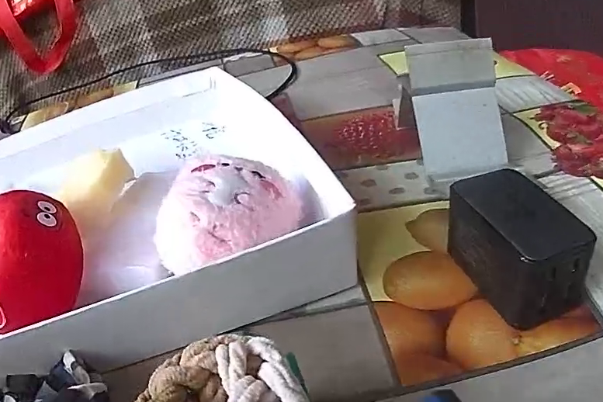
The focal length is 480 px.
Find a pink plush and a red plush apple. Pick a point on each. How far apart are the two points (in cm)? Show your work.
Pink plush: pixel (226, 206), depth ≈ 20.1 cm
Red plush apple: pixel (23, 275), depth ≈ 18.8 cm
Difference in the image plane ≈ 9.2 cm
Depth difference = 20.1 - 18.8 = 1.3 cm
Distance = √(difference in the image plane² + depth difference²) = √(9.2² + 1.3²) = 9.3 cm
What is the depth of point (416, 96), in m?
0.258
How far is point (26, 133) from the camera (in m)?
0.353
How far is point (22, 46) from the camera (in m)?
0.580
